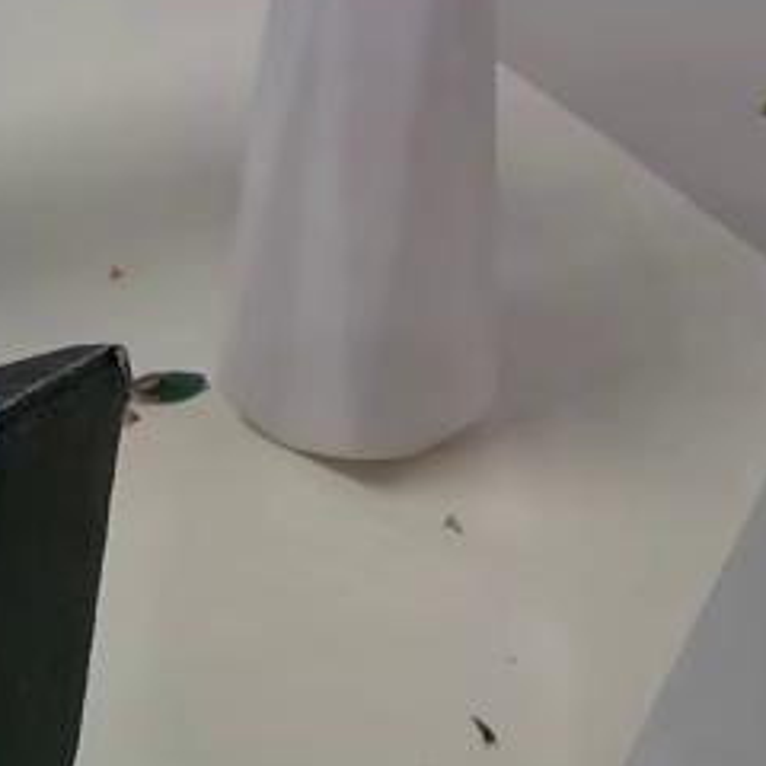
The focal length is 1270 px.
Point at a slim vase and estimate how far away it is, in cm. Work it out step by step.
Pixel: (362, 170)
Edges: (248, 155), (493, 174)
Size in pixels = √((493 − 248)² + (174 − 155)²) = 246 px
True size ≈ 6.2 cm
Depth = focal length × true size / size in pixels = 1270 × 6.2 / 246 = 32.0 cm
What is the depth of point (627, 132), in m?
0.518
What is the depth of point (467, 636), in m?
0.311
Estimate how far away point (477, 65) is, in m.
0.304
